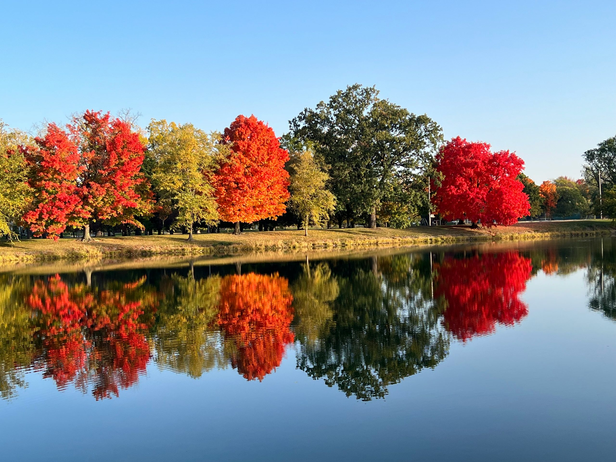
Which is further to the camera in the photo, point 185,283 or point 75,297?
point 185,283

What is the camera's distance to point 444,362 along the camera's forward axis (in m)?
11.2

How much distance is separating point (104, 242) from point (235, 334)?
131 ft

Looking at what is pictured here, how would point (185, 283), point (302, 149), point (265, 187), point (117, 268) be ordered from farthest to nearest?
point (302, 149) → point (265, 187) → point (117, 268) → point (185, 283)

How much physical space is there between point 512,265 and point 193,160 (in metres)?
32.2

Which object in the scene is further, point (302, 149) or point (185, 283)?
point (302, 149)

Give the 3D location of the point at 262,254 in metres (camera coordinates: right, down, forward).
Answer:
(-3.67, 1.93, 46.44)

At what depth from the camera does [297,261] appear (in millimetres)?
38125

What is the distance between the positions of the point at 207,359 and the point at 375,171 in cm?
5518

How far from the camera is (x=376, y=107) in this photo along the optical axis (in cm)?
6756

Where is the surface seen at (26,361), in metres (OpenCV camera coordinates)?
(-6.01, 2.79, 12.22)

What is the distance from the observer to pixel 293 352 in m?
12.3

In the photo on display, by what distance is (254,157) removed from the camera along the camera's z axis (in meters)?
56.8

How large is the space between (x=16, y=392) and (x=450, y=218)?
65.5 metres

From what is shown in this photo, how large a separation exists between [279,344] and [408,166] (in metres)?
55.8

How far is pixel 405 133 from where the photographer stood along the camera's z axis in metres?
66.7

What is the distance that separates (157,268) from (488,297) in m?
21.7

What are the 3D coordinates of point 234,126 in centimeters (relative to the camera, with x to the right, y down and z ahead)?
(-766, -1079, 5909)

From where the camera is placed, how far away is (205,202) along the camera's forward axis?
174ft

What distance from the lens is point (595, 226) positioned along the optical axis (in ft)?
254

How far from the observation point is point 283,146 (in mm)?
70250

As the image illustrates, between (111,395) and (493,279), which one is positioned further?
(493,279)

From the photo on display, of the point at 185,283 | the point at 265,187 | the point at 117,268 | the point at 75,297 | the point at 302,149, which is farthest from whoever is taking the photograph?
the point at 302,149
